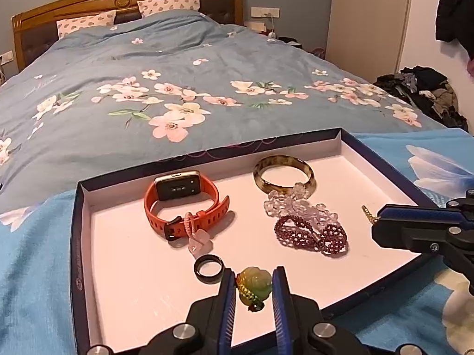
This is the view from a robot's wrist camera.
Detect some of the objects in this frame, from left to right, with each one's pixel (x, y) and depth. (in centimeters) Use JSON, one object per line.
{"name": "floral pillow", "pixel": [64, 27], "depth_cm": 133.2}
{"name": "orange smartwatch", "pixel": [183, 184], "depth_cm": 25.1}
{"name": "dark red beaded bracelet", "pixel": [291, 230], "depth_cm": 22.7}
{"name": "brown bangle bracelet", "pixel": [310, 185], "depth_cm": 27.2}

